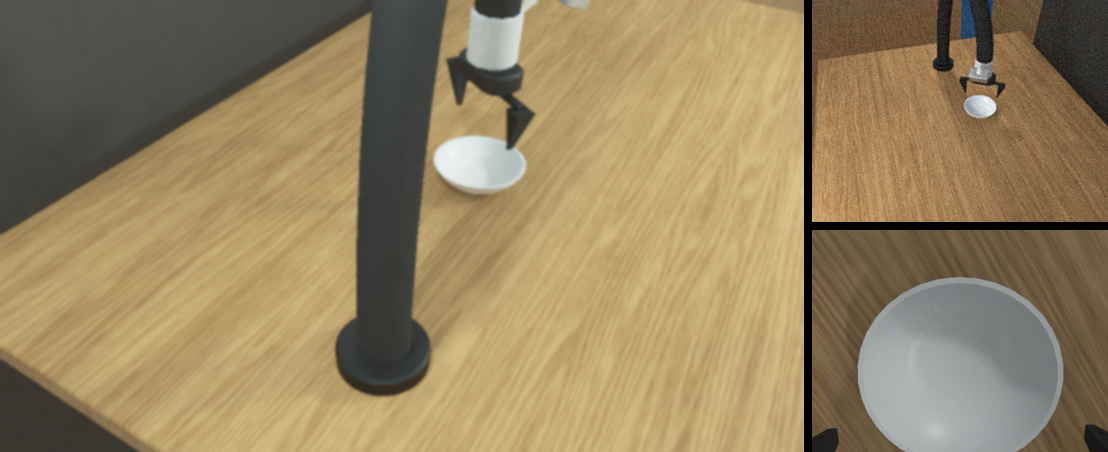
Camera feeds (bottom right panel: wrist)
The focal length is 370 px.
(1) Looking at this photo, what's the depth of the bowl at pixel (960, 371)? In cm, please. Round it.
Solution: 23 cm.
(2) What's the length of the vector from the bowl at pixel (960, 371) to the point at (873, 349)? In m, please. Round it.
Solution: 0.06 m.
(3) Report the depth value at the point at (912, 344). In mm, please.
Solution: 226 mm.
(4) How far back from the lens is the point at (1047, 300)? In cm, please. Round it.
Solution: 22 cm.
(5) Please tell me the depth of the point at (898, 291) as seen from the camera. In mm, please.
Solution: 221 mm.
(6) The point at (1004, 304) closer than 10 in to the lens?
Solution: Yes.
